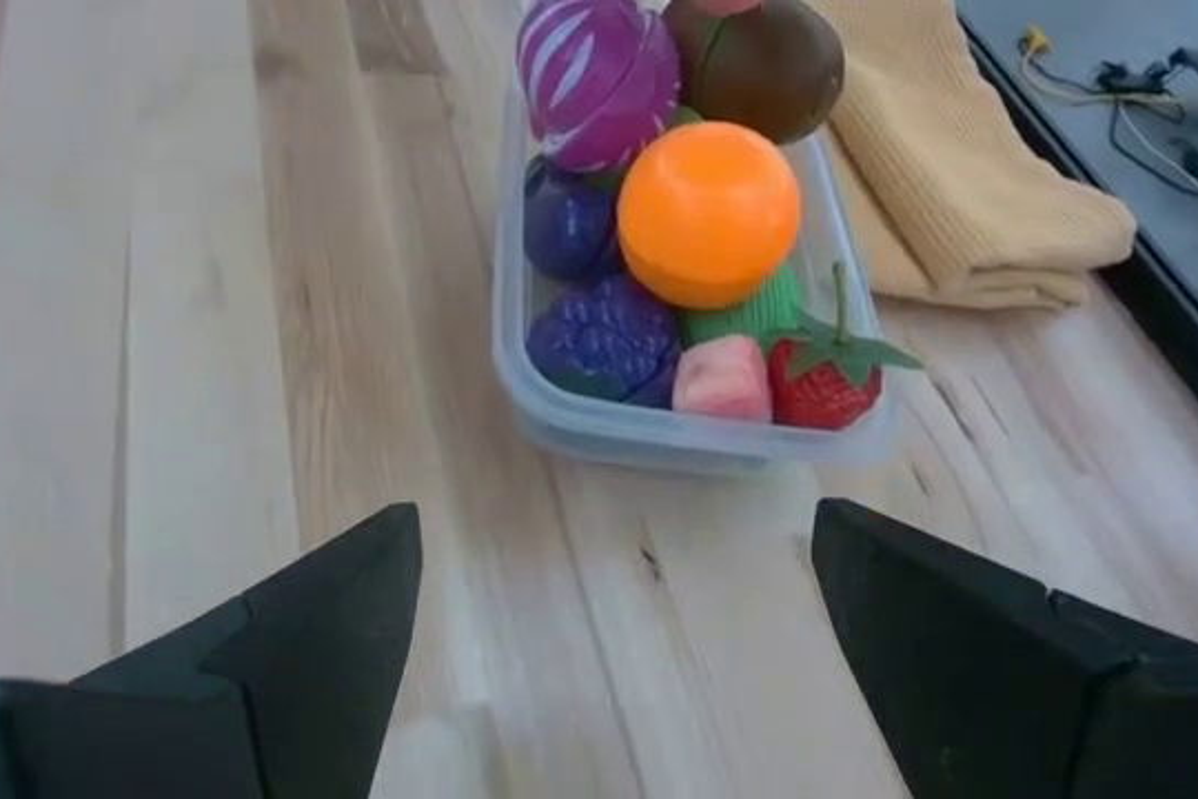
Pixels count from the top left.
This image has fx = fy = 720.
Query: The orange — how wide is it in reality, in millimetres? Roughly is fine.
Result: 50mm
Query: the depth at the produce seen at <600, 63>, in millimetres? Roughly is fine.
Result: 211mm
Query: For this image, determine the depth of the brown kiwi. Report lengths in millimetres. Roughly is fine.
Result: 223mm
